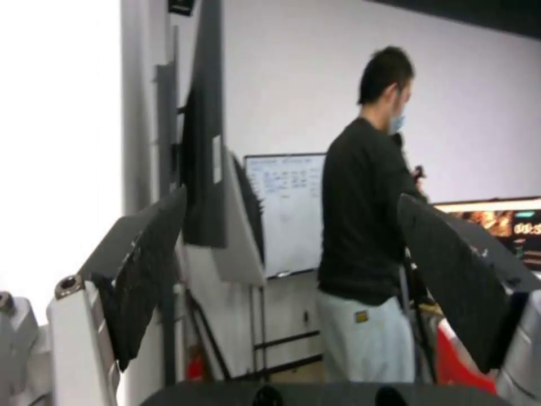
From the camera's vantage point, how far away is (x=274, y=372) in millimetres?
2800

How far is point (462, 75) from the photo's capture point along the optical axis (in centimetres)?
360.7

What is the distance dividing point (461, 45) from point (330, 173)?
369.5 centimetres

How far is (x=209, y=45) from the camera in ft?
2.188

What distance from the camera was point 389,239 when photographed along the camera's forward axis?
1071 millimetres

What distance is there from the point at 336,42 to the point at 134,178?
10.093 feet

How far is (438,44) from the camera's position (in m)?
3.535

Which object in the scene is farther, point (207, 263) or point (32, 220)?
point (207, 263)

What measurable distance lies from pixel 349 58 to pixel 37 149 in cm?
332.1

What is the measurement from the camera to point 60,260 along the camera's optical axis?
0.563 meters

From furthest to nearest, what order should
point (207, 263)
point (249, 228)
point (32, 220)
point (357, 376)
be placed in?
point (207, 263)
point (249, 228)
point (357, 376)
point (32, 220)

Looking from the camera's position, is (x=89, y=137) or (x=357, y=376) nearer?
(x=89, y=137)

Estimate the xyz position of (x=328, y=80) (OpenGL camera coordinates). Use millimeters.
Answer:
(680, 1095, -3198)

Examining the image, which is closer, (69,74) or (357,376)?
(69,74)

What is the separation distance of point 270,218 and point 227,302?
0.783 meters

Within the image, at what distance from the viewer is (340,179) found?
3.684ft

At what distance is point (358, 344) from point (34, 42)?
117.8 centimetres

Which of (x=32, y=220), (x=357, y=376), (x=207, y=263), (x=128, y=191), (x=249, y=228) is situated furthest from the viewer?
(x=207, y=263)

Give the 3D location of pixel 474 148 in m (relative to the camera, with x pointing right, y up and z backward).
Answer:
(2.694, 0.563, -3.571)

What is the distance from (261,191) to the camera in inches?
107.57

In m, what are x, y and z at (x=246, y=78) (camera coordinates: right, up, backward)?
(-0.259, 1.032, -2.976)

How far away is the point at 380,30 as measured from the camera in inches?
134.79

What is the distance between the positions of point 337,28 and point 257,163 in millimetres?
1676
